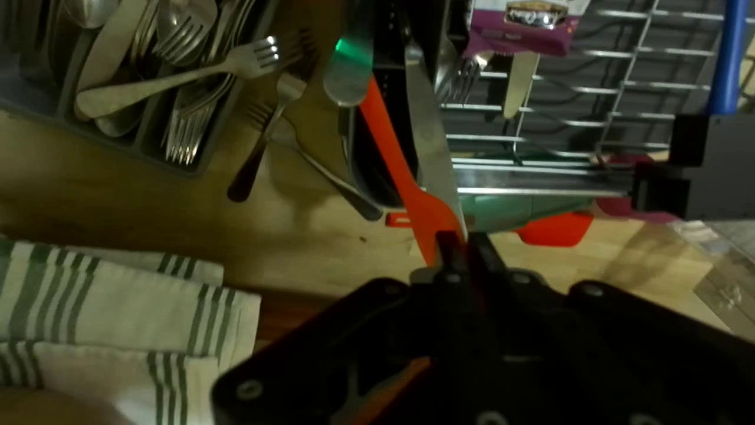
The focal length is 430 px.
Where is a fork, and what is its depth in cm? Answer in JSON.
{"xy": [255, 58], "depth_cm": 35.9}
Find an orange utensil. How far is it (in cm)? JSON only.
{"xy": [431, 214], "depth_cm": 18.5}
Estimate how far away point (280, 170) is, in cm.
47.2
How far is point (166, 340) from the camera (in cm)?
37.2
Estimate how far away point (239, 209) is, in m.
0.495
